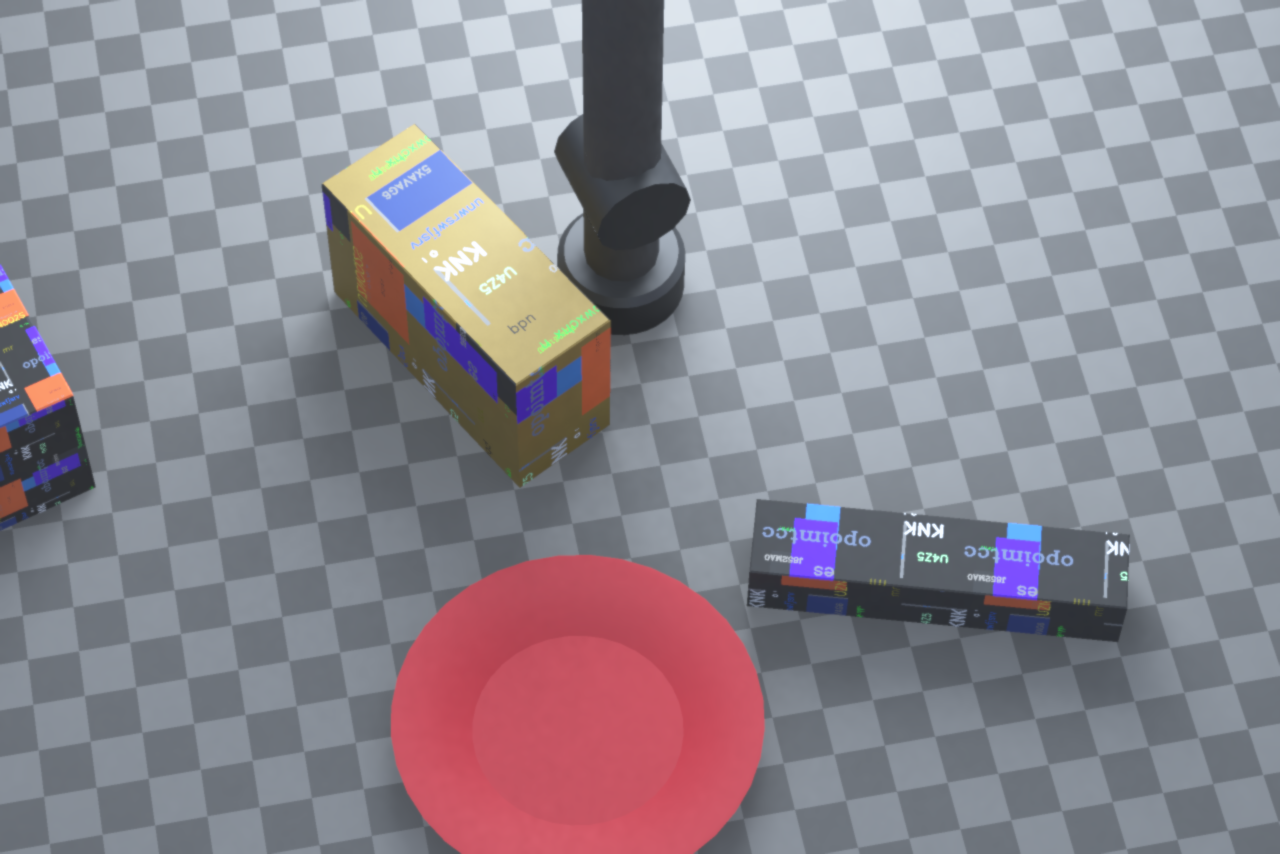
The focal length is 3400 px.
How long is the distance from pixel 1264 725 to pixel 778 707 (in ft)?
0.828

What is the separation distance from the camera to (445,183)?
181.3 centimetres

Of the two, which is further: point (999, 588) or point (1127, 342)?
point (1127, 342)

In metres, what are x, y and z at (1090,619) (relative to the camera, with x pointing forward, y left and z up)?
(1.771, -0.235, -0.100)

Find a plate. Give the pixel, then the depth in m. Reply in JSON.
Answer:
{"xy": [577, 713], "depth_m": 1.759}

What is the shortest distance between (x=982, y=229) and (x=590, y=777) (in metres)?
0.410

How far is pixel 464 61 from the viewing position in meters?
1.987

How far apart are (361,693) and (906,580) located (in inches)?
11.39

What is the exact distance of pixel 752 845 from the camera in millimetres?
1726

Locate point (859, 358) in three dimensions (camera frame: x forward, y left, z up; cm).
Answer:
(188.1, -12.1, 3.8)

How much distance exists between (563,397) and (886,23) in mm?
359

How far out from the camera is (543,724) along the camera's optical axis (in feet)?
5.761

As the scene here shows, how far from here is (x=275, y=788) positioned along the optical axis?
174.0 cm

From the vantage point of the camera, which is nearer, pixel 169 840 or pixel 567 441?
pixel 169 840

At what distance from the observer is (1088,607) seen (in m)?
1.760

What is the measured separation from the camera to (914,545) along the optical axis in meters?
1.775

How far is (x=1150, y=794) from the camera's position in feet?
5.718
